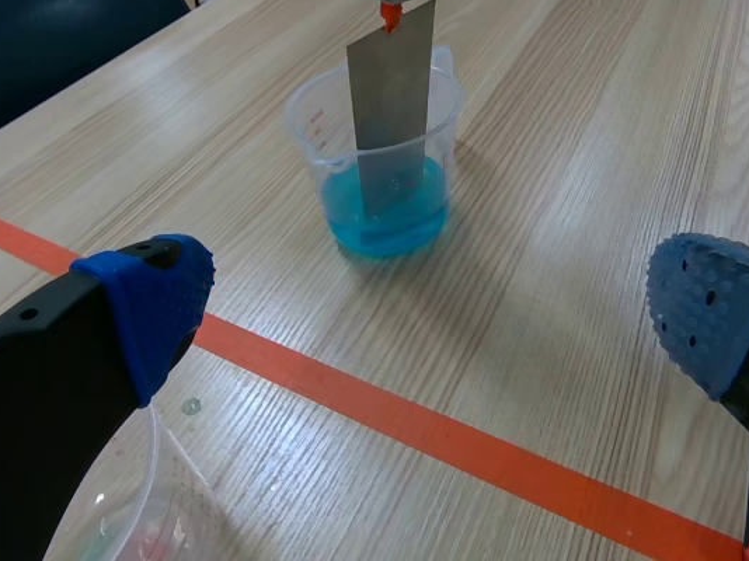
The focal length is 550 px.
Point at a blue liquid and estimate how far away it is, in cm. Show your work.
Location: (406, 225)
Endpoints: (327, 214), (447, 202)
Apparent size = √((447 - 327)² + (214 - 202)²) = 121 px
Real size ≈ 6.8 cm
Distance = focal length · real size / apparent size = 550 · 6.8 / 121 = 30.9 cm
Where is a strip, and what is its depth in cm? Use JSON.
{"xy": [633, 522], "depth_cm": 21.1}
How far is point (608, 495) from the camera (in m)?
0.22
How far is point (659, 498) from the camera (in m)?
0.22
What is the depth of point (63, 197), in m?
0.41
